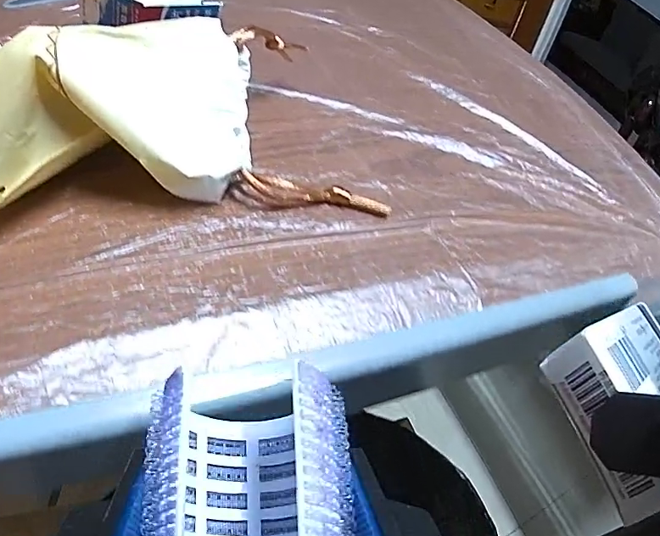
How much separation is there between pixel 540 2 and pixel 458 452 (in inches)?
94.06

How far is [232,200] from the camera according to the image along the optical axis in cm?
22.2

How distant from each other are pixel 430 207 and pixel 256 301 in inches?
4.33

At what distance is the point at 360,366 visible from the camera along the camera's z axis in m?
0.16

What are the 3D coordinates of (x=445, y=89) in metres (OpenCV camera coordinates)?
(0.087, -0.130, 0.358)

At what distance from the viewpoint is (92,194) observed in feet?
0.68

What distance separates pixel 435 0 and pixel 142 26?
1.429 feet

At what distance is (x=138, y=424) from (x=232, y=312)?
6.2 centimetres

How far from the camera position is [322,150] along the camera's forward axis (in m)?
0.26

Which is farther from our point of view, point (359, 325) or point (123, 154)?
point (123, 154)

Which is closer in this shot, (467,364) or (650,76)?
(467,364)

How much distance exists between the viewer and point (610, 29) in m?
2.99

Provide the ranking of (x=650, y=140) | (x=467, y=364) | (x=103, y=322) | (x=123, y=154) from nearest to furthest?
1. (x=103, y=322)
2. (x=467, y=364)
3. (x=123, y=154)
4. (x=650, y=140)

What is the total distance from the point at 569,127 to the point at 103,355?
385 millimetres

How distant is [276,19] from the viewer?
1.248 feet

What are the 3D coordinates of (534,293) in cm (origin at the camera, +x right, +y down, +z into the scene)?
(9.7, 0.9, 23.4)

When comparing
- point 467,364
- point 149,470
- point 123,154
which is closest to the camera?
point 149,470

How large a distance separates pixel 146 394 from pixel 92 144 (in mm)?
115

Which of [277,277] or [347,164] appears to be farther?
[347,164]

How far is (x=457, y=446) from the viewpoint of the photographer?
1058 mm

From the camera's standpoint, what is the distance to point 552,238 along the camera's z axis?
0.27 metres

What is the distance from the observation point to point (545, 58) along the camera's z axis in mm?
2657

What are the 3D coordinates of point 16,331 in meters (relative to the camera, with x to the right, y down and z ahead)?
(-0.107, 0.019, 0.154)
